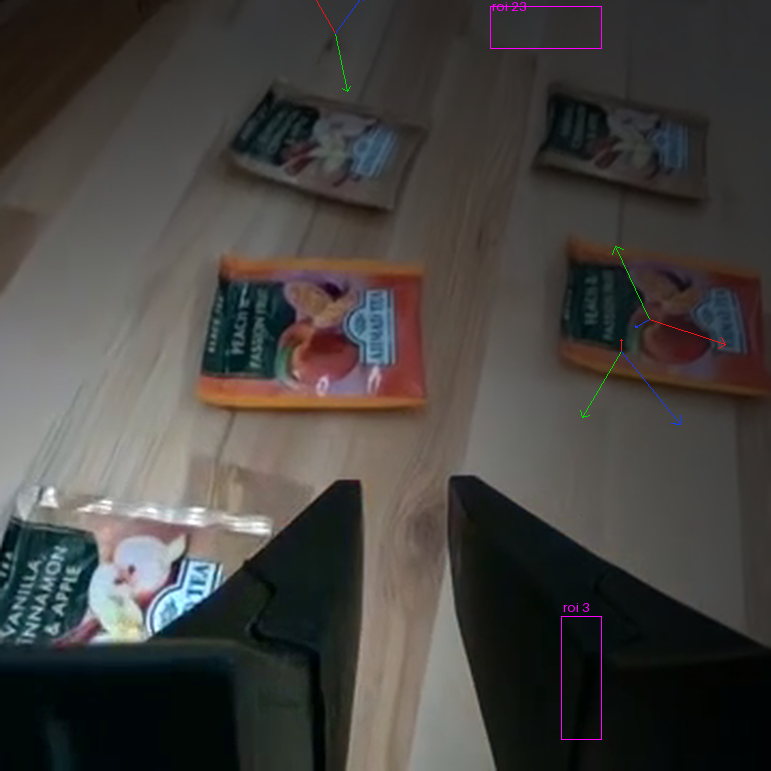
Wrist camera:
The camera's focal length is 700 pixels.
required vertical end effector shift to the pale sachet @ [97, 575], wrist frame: 0.058 m down
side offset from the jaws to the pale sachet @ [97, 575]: 0.080 m left
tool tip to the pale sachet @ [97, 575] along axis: 0.067 m
